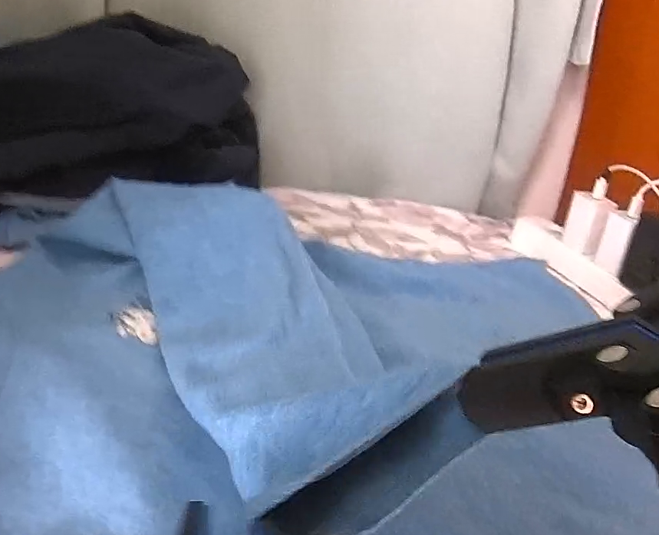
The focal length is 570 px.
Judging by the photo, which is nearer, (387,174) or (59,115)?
(59,115)

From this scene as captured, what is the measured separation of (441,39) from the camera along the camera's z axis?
509 millimetres

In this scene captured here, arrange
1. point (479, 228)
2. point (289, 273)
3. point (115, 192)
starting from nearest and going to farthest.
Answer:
point (289, 273), point (115, 192), point (479, 228)

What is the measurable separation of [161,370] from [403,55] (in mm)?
394

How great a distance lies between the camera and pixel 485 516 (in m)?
0.21

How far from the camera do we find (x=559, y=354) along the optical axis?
0.403 feet

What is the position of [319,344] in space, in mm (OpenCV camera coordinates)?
(-4, 34, 253)

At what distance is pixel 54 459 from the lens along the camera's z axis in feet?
0.64

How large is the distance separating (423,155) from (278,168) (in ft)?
0.48

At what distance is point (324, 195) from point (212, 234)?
261 millimetres

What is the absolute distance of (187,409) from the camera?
23.0 cm

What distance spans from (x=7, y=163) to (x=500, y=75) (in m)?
0.44

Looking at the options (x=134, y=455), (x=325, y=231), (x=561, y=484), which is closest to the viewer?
(x=134, y=455)

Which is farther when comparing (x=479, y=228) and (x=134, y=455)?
(x=479, y=228)

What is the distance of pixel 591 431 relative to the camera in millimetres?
276

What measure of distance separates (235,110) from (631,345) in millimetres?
433

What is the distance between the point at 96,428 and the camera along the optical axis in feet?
0.69

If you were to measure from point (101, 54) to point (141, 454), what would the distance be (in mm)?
300

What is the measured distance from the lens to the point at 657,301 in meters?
0.13

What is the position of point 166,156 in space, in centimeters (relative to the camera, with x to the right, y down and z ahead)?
(-12.5, -9.1, 44.0)

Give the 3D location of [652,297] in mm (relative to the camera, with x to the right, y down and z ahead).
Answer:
(85, 3, 133)

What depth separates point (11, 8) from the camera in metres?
0.45
